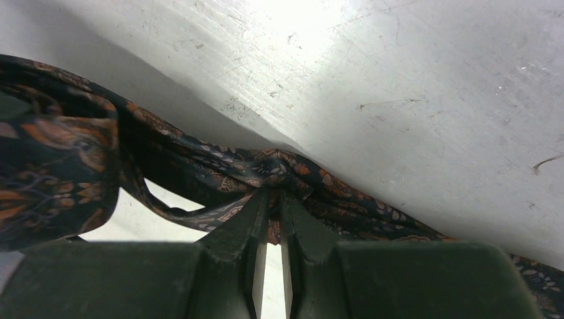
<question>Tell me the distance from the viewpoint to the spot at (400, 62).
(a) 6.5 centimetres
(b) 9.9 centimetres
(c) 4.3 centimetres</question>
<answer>b</answer>
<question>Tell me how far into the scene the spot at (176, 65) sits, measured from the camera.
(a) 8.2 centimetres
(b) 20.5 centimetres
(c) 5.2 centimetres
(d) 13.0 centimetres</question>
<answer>d</answer>
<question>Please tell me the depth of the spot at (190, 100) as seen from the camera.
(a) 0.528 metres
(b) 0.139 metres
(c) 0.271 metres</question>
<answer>b</answer>
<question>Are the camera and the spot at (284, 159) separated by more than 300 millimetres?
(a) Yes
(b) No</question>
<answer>b</answer>
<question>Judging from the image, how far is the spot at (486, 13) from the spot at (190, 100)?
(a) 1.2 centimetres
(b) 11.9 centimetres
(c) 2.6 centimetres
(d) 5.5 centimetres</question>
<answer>b</answer>
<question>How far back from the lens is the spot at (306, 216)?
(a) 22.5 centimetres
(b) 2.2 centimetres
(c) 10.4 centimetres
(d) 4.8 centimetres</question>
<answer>c</answer>
